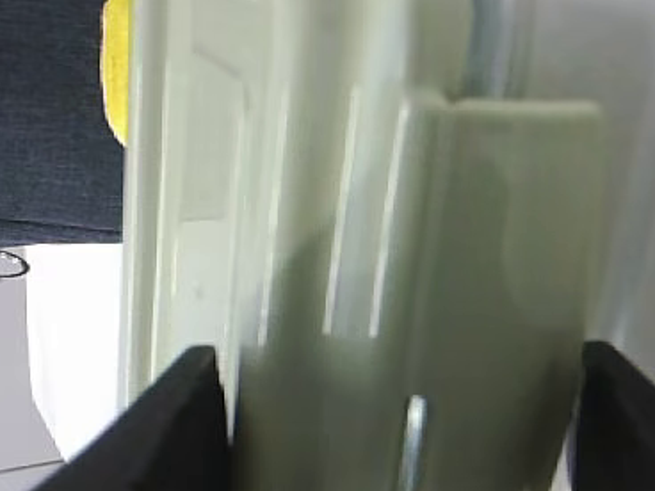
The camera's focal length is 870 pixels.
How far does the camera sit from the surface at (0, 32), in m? That's 0.336 metres.
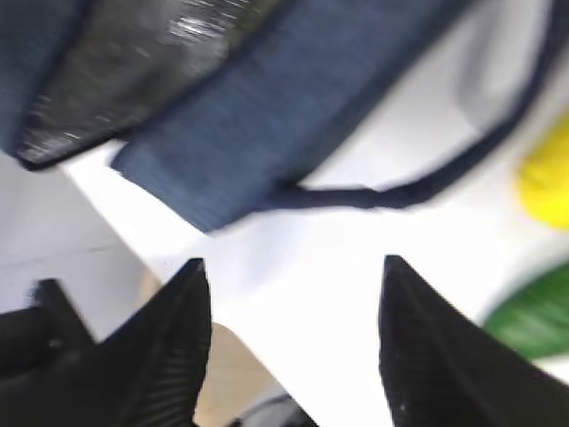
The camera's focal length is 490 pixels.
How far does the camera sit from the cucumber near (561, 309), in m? That's 0.236 metres.
